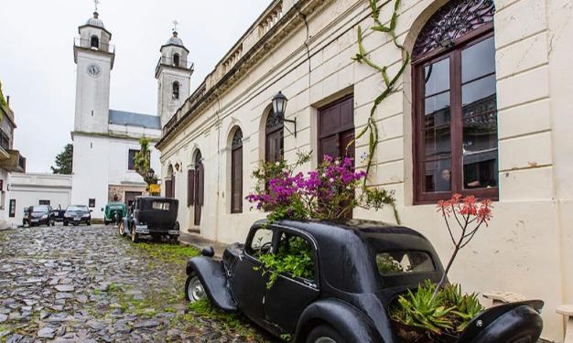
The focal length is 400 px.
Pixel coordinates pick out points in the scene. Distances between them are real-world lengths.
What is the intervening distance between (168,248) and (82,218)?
53.6ft

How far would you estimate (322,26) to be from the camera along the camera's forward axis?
27.7ft

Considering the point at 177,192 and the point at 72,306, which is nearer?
the point at 72,306

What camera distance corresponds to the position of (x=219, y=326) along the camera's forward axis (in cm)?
463

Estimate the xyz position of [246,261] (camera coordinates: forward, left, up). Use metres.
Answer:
(4.50, 0.45, -1.01)

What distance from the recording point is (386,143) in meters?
6.46

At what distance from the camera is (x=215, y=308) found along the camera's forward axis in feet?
16.8

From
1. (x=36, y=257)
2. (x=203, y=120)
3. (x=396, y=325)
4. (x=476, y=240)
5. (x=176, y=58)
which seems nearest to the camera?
(x=396, y=325)

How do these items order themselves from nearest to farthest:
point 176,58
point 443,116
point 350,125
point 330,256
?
point 330,256 < point 443,116 < point 350,125 < point 176,58

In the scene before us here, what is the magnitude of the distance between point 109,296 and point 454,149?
18.0 ft

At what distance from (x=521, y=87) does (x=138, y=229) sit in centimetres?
1191

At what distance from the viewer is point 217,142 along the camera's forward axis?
1430 centimetres

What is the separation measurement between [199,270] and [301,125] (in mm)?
4707

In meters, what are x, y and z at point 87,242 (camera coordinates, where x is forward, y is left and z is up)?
(13.03, 6.50, -2.33)

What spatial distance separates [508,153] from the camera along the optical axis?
15.3ft

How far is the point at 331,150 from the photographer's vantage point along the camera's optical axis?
8273 mm

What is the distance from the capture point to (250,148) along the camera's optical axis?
11617 mm

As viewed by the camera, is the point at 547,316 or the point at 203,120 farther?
the point at 203,120

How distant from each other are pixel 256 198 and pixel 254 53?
6498mm

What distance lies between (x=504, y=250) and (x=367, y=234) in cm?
217

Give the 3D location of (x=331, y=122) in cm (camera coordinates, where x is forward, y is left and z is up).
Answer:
(836, -95, 104)

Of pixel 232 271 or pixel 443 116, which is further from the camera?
pixel 443 116

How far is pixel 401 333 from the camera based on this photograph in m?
2.80
